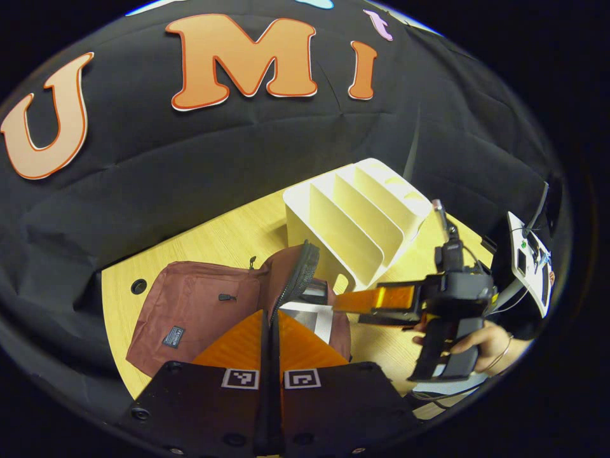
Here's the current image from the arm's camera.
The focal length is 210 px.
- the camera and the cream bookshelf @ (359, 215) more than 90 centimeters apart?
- no
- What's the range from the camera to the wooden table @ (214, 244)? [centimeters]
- Maybe 54.8 centimeters.
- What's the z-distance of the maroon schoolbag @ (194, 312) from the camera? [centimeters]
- 30.1 centimeters, roughly.
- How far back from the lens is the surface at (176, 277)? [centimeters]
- The surface at (176, 277) sits about 32.9 centimeters away.
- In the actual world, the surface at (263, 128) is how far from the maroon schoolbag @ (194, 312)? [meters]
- That's roughly 0.512 meters.
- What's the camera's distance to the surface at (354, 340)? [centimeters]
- Roughly 35.3 centimeters from the viewpoint.
